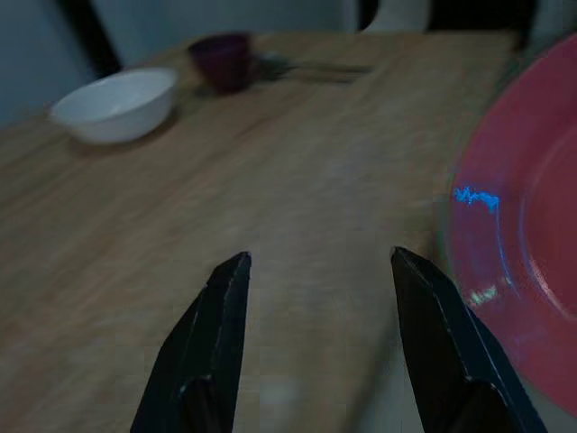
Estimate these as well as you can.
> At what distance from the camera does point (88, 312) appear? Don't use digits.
twenty-five centimetres
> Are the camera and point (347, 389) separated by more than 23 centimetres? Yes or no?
no
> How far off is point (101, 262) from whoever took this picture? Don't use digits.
twenty-nine centimetres
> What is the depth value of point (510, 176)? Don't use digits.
seventeen centimetres
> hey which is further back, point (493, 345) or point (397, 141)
point (397, 141)
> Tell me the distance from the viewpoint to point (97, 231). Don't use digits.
thirty-two centimetres
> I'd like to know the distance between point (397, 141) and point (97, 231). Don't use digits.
twenty-nine centimetres
